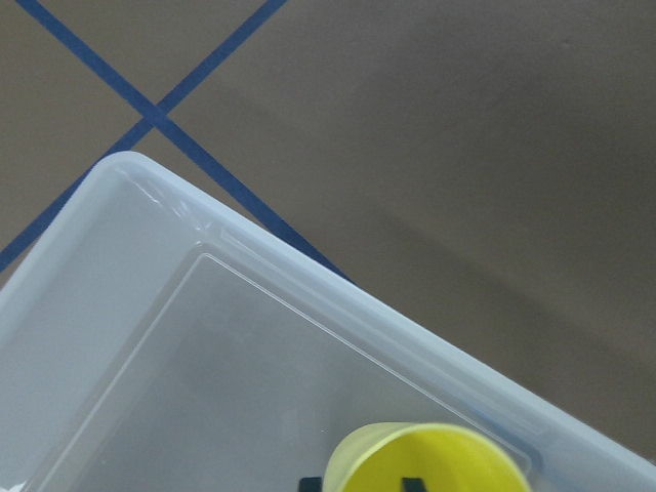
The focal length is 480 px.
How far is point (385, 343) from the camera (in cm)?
25.7
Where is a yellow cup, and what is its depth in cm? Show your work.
Location: (454, 460)
Endpoints: (331, 457), (508, 457)
Size in the image = 508 - 331 = 177 px
Physical size: about 8.4 cm
Distance = focal length * physical size / size in the image = 480 * 8.4 / 177 = 22.8 cm
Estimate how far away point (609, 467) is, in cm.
24.1
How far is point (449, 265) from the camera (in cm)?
26.7
